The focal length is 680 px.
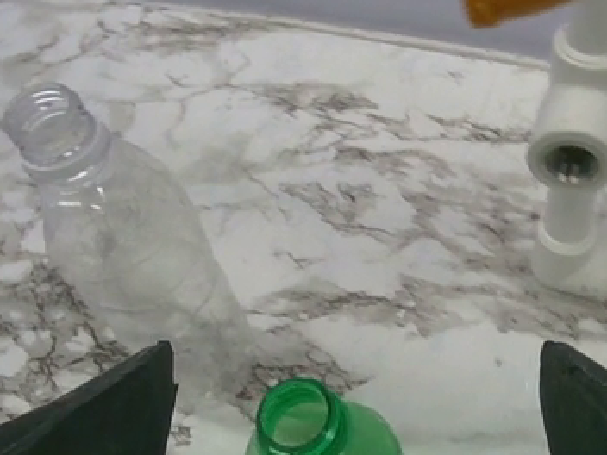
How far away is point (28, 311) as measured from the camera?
1.517ft

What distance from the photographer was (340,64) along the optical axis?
0.557 meters

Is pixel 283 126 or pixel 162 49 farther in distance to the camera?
pixel 162 49

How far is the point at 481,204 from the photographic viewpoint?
44.6 cm

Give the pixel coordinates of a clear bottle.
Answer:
(126, 226)

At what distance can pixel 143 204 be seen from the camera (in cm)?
27.6

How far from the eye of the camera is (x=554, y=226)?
0.353 meters

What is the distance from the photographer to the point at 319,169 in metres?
0.491

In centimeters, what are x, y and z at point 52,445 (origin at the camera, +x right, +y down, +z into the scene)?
(-3.6, 3.1, 9.9)

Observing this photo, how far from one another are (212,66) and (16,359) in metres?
0.280

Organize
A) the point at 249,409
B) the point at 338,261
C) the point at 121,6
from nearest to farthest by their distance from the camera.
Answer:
the point at 249,409 → the point at 338,261 → the point at 121,6

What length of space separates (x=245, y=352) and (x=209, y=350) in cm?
3.5

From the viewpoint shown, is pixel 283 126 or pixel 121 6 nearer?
pixel 283 126

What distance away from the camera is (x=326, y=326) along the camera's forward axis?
41.1 centimetres

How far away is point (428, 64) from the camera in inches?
21.20

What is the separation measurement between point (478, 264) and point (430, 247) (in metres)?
0.034

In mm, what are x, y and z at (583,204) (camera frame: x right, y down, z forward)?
(142, -12, 330)
